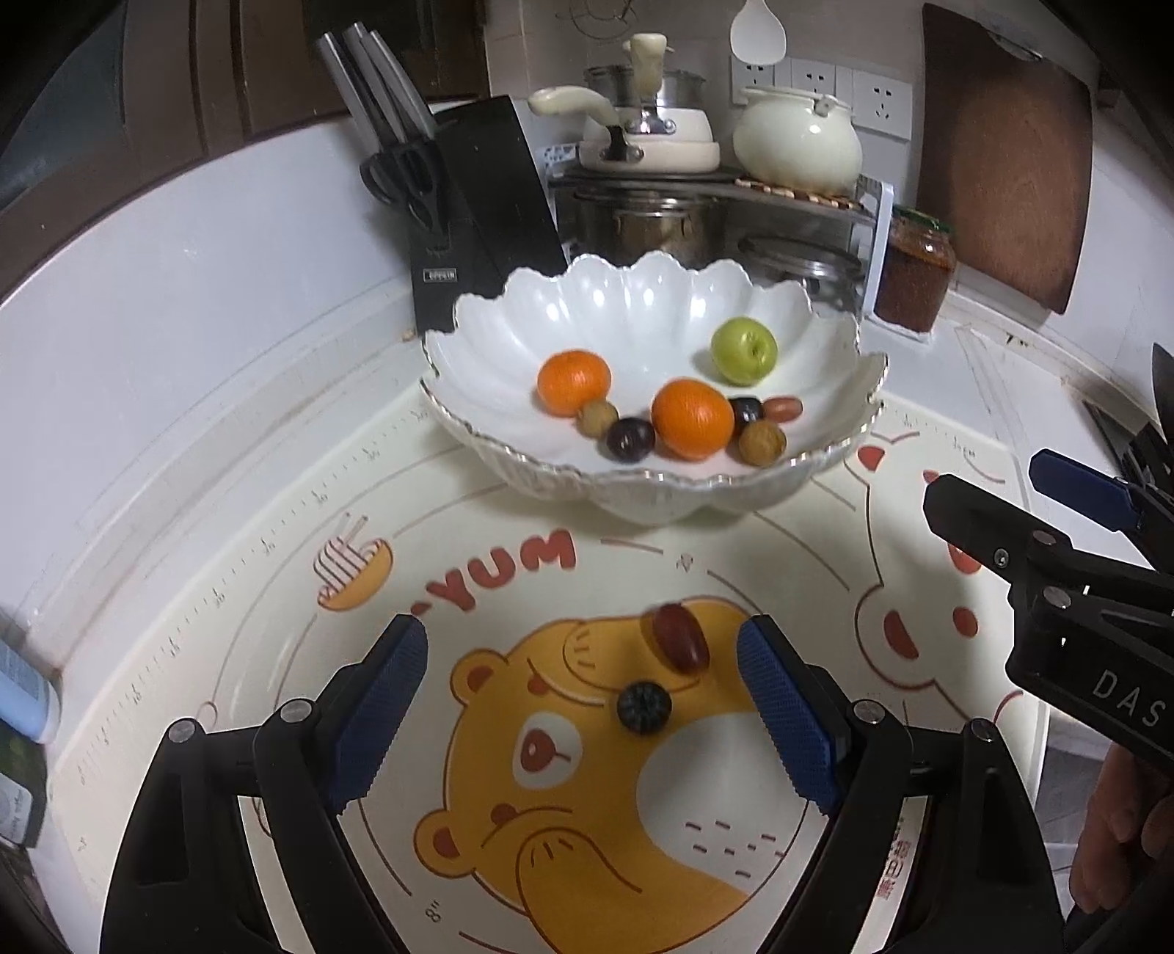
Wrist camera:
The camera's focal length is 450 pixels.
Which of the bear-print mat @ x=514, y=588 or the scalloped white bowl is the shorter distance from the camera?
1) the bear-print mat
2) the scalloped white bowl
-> 1
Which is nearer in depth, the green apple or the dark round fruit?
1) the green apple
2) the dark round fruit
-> 2
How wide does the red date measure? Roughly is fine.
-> 2 centimetres.
